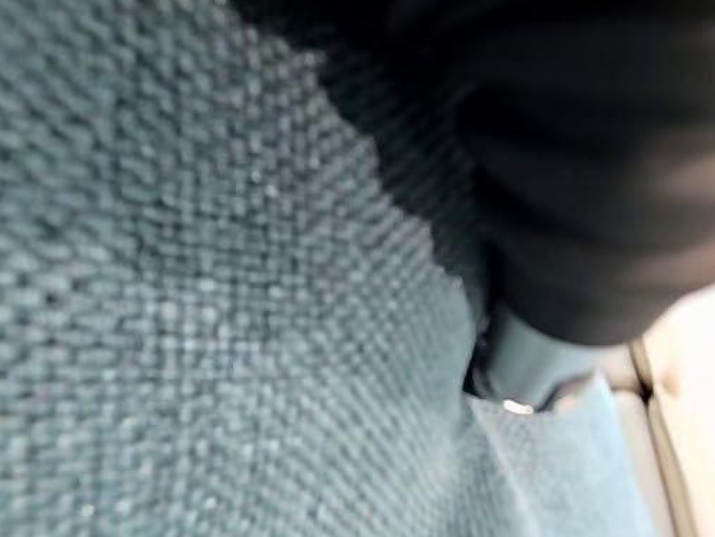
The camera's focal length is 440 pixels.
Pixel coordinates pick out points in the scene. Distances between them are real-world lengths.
The spot at x=512, y=397 and the spot at x=448, y=100 are 58 mm apart.
The spot at x=424, y=534 appears at a camera distance of 81 mm.
The depth of the spot at x=238, y=299 is 70 mm.
Taking depth into account, the spot at x=202, y=334 and the spot at x=238, y=299 are 7 mm apart.
